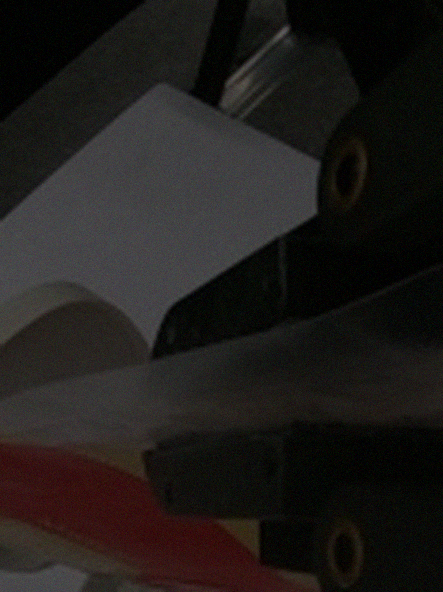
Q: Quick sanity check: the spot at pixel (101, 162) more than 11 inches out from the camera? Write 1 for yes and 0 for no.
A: 1
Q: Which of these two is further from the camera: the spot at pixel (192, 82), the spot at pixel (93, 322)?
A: the spot at pixel (192, 82)
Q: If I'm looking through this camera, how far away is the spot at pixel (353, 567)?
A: 3 inches
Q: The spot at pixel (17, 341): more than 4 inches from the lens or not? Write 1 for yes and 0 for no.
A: 1
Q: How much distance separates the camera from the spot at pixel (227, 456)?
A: 4 inches
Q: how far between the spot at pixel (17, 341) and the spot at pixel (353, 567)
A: 5 inches
